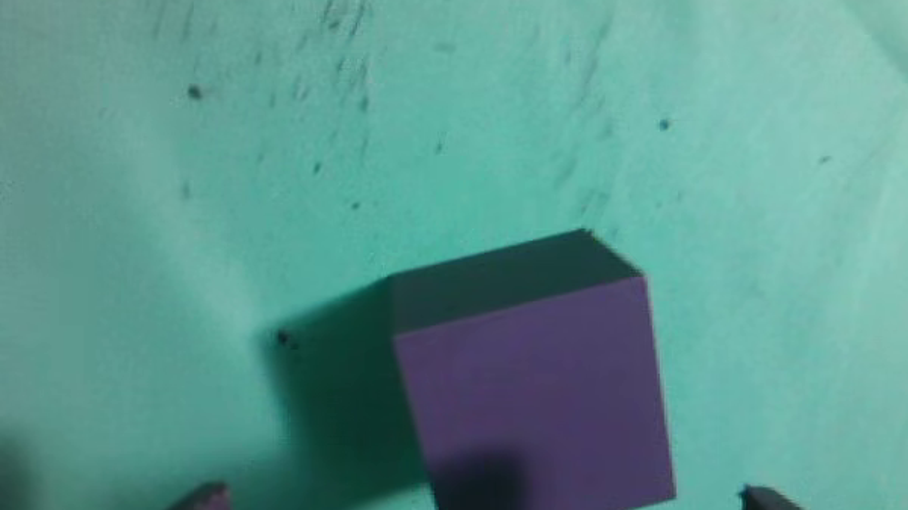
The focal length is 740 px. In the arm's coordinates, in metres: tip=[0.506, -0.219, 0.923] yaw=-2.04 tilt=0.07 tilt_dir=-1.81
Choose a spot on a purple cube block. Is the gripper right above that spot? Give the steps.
Purple cube block: pixel (533, 412)
Where the gripper would land: (462, 350)
Error right in the picture ≈ 0.016 m
Error up in the picture ≈ -0.016 m
Picture right, in the arm's axes = (cos(yaw), sin(yaw)) = (cos(-2.04), sin(-2.04)) = (-0.452, -0.892)
Picture up, in the arm's axes = (-sin(yaw), cos(yaw)) = (0.892, -0.452)
Move = error right × picture right + error up × picture up = 0.016 × (-0.452, -0.892) + (-0.016) × (0.892, -0.452) = (-0.022, -0.007) m
Goal = tip + move = (0.506, -0.219) + (-0.022, -0.007) = (0.484, -0.226) m
Length of the move = √((-0.022)² + (-0.007)²) = 0.023 m
Lined up (within 0.02 m)? 0.023 ≥ 0.02, so no
